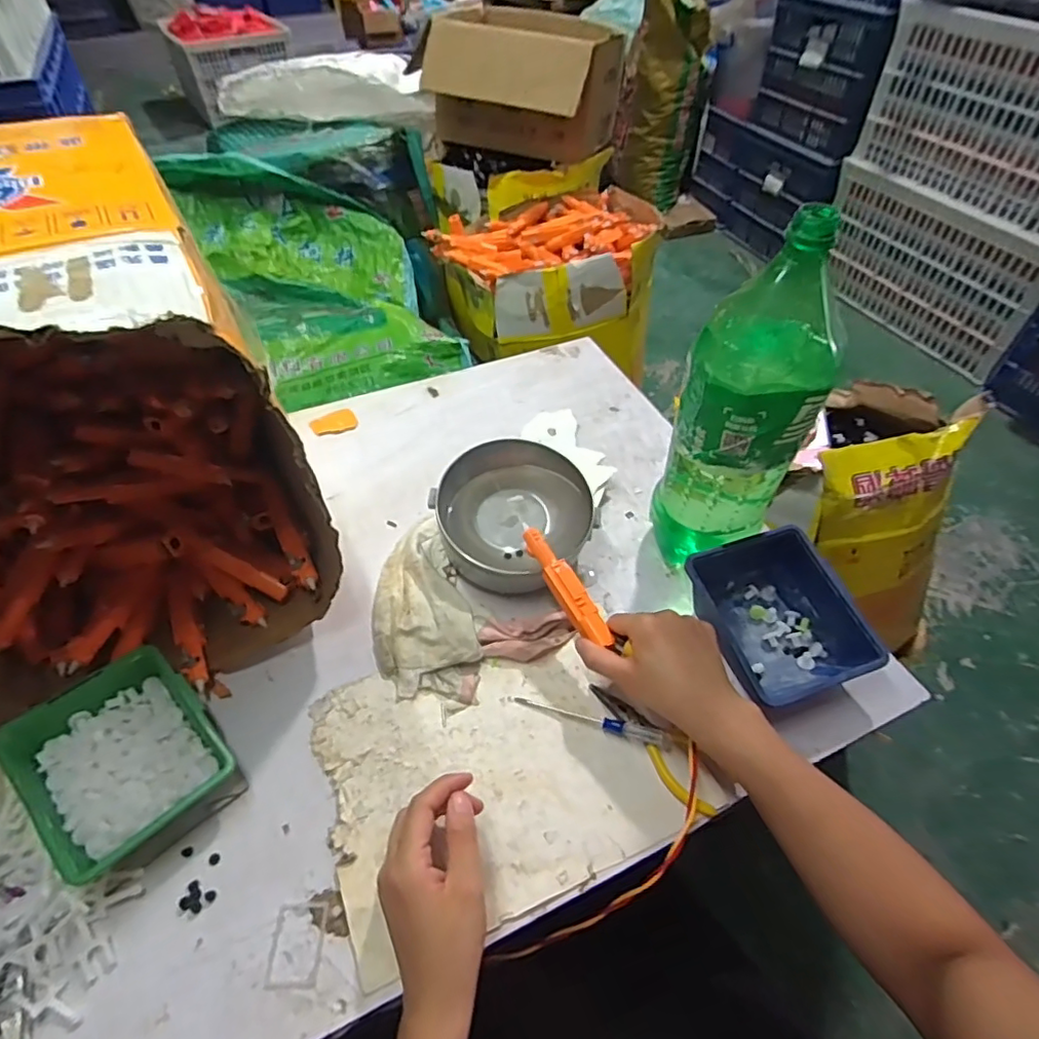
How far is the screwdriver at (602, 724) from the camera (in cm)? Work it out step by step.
Edge pixels: (512, 698), (673, 744)
Real size parallel to the image plane ≈ 13.6 cm
Apparent size = √((673 − 512)² + (744 − 698)²) = 167 px
Focal length ≈ 590 px
Depth = focal length × real size / apparent size = 590 × 13.6 / 167 = 48.0 cm
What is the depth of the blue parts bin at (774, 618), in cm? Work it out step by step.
Edge pixels: (730, 542), (825, 693)
Real size parallel to the image plane ≈ 15.8 cm
Apparent size = √((825 − 730)² + (693 − 542)²) = 178 px
Depth = focal length × real size / apparent size = 590 × 15.8 / 178 = 52.4 cm
